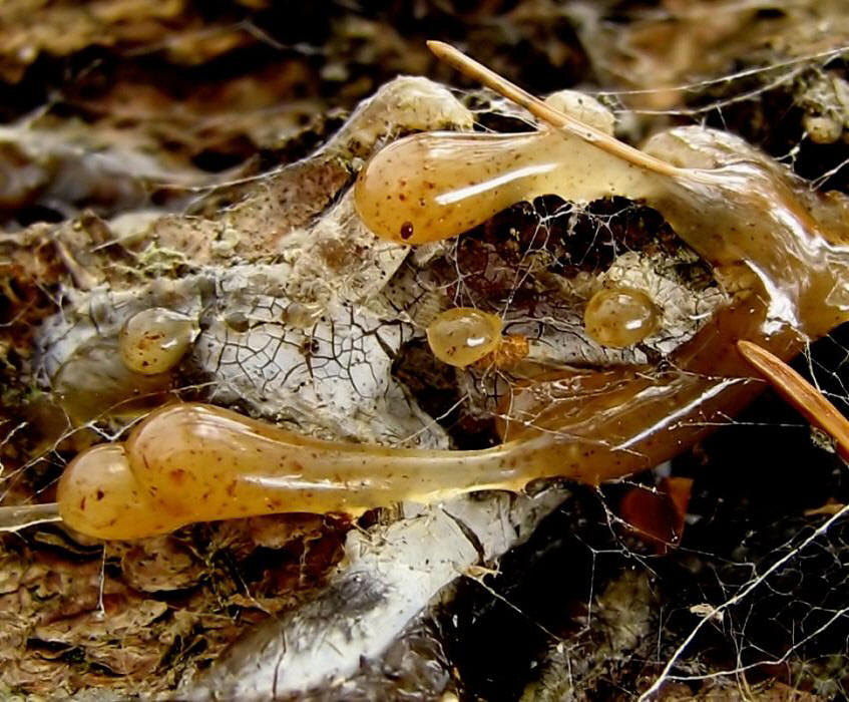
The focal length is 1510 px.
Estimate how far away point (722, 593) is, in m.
0.084
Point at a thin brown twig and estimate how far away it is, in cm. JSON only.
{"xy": [547, 109], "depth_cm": 8.1}
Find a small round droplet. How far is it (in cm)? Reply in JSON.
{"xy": [463, 335], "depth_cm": 8.1}
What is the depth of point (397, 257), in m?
0.085
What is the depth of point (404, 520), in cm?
8.4
